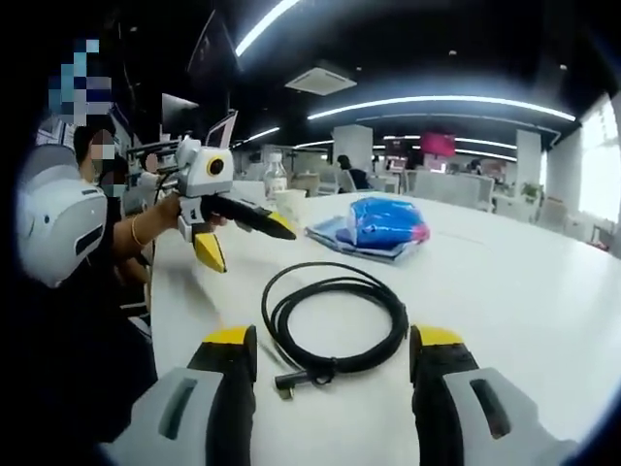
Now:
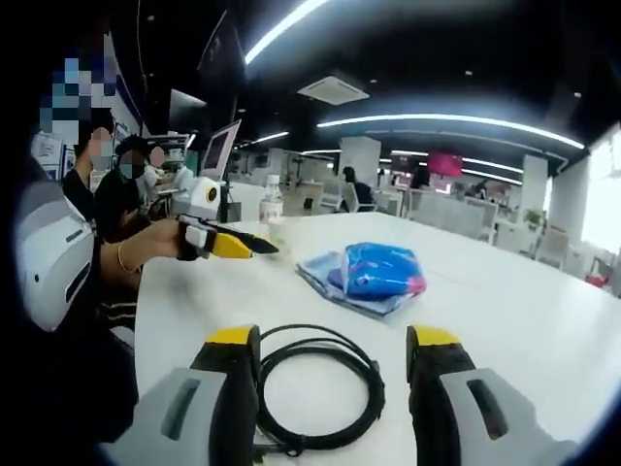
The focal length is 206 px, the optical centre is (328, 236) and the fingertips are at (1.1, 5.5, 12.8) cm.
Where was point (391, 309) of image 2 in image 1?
[399, 251]
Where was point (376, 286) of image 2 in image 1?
[383, 235]
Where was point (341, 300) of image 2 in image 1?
[351, 250]
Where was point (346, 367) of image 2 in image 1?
[366, 299]
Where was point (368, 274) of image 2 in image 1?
[374, 224]
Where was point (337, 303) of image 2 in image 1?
[347, 254]
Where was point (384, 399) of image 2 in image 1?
[407, 321]
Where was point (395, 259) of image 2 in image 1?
[397, 211]
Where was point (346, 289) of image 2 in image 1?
[356, 240]
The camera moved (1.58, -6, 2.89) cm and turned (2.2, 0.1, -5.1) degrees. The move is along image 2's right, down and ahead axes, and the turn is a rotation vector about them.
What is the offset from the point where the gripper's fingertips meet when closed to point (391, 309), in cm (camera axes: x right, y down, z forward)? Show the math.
In image 1: (399, 251)
Lens distortion: too large to triangulate
Estimated depth: about 27.2 cm
Right of the camera: about 9.0 cm
Down from the camera: about 10.5 cm
Offset = (right, down, depth) - fingertips = (9.0, 10.5, 27.2) - (1.1, 5.5, 12.8) = (7.9, 5.0, 14.4) cm
Between the fingers? no
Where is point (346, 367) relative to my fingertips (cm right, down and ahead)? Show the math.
In image 1: (366, 299)
Lens distortion: too large to triangulate
Estimated depth: about 19.4 cm
Right of the camera: about 2.0 cm
Down from the camera: about 14.5 cm
Offset = (right, down, depth) - fingertips = (2.0, 14.5, 19.4) - (1.1, 5.5, 12.8) = (0.9, 9.0, 6.6) cm
Between the fingers? no
